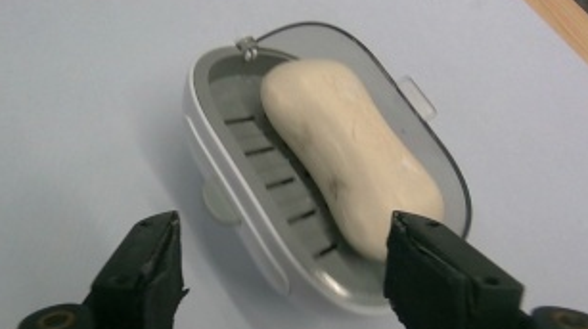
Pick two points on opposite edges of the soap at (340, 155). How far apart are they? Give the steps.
Physical size ~ 4.0 cm
Edge pixels: (310, 176), (387, 126)
Apparent size = sqrt((387 - 310)**2 + (176 - 126)**2) = 92 px
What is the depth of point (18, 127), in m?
0.210
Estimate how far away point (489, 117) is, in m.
0.238
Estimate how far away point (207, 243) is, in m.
0.201
